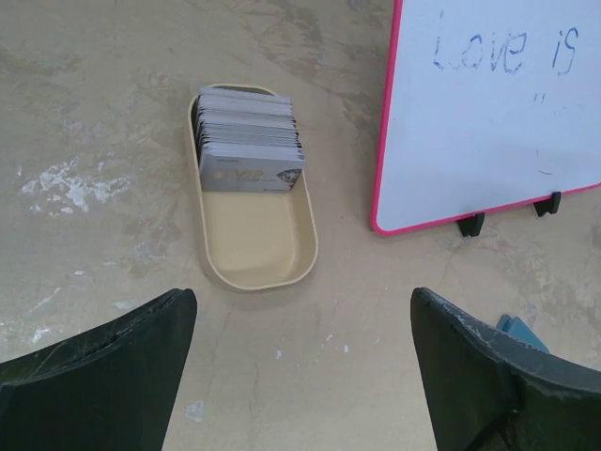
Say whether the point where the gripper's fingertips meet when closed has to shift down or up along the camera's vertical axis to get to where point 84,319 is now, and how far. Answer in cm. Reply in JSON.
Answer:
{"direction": "down", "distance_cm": 4.8}

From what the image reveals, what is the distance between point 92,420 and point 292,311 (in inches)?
12.29

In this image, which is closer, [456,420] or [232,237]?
[456,420]

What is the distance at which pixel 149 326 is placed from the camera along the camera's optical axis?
0.109m

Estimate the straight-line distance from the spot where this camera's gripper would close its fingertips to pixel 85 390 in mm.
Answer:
80

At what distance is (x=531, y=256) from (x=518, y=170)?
0.449ft

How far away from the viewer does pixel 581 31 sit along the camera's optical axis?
16.58 inches

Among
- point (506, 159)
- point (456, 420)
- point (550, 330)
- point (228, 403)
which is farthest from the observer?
point (550, 330)

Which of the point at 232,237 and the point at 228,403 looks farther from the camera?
the point at 232,237

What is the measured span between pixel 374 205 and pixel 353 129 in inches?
4.37

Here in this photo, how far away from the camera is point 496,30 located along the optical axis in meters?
0.374

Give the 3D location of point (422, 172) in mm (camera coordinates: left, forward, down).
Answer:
(-127, 415, -55)

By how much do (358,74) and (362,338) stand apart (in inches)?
12.35

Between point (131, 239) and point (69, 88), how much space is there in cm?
14.3

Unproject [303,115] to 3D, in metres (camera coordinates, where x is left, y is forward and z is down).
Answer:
(-0.004, 0.450, -0.123)

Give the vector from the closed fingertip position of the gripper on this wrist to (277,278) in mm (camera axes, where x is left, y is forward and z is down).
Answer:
(22, 244, 25)

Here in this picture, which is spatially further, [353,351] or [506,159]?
[506,159]

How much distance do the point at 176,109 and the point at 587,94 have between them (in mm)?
477

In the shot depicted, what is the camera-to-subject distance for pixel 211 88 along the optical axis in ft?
1.153

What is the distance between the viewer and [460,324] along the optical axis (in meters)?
0.102

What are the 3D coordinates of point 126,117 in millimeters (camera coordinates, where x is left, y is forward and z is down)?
(158, 375, -98)

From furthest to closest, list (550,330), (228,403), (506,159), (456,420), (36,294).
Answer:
(550,330) > (506,159) > (228,403) > (36,294) > (456,420)

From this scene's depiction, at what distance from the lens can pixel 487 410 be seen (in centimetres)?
7.9

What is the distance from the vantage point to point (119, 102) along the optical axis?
37.6 centimetres

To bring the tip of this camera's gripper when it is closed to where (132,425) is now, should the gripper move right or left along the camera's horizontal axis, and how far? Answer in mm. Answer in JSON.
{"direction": "left", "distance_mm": 42}

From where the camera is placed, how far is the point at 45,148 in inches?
13.51

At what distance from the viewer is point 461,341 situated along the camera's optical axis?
9.4 cm
